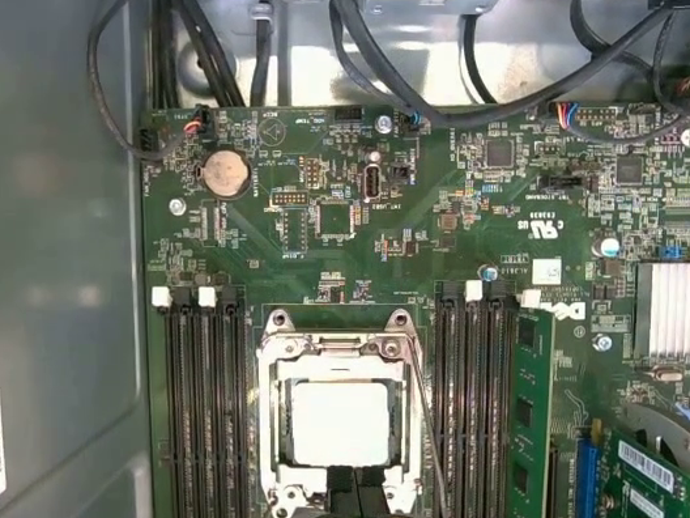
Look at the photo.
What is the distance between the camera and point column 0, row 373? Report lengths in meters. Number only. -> 0.138
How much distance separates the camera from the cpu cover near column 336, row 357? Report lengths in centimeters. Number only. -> 23.3
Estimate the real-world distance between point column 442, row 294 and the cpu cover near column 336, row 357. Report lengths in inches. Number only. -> 2.2
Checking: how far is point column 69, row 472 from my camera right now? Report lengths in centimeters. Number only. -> 17.2
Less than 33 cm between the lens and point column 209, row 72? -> yep
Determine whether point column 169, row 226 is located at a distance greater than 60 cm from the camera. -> nope
